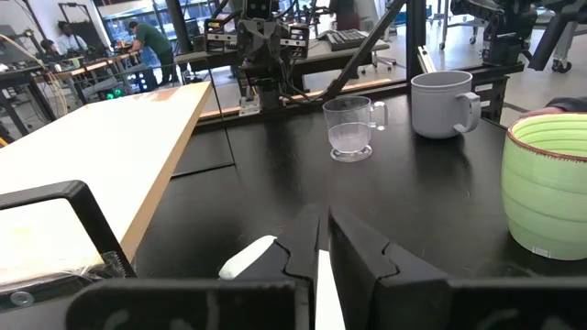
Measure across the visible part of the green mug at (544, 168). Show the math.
Actual size ≈ 12.1 cm
Opposite edges: (544, 115), (544, 256)
Size in pixels = 256 − 115 = 141 px
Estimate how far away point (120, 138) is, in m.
0.270
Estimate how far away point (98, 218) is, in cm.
11.1
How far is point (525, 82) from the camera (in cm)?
301.2
